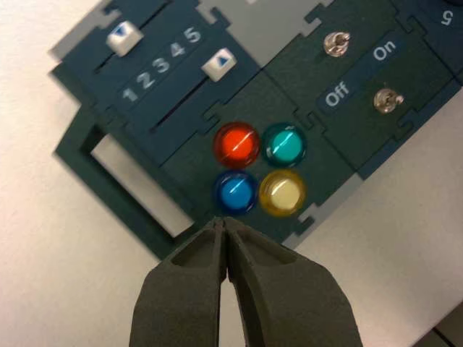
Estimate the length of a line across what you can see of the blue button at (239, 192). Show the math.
Actual size ≈ 2.8 cm
Endpoints: (215, 192), (256, 192)
Size in the image = 256 - 215 = 41 px
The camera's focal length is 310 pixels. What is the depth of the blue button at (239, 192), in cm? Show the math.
Distance from the camera = focal length × actual size / size in the image = 310 × 2.8 / 41 = 21.2 cm
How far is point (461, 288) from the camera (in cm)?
32.3
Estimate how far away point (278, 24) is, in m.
0.217
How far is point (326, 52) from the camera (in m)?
0.218
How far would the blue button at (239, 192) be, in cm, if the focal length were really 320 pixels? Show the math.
Distance from the camera = focal length × actual size / size in the image = 320 × 2.8 / 41 = 21.9 cm
